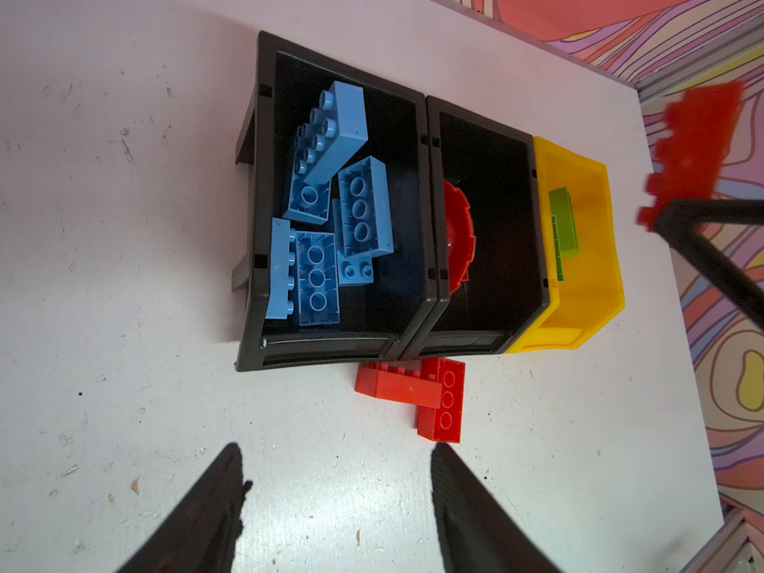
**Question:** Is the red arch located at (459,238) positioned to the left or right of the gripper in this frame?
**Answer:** right

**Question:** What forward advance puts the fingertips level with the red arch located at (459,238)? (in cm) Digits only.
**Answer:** 18.1

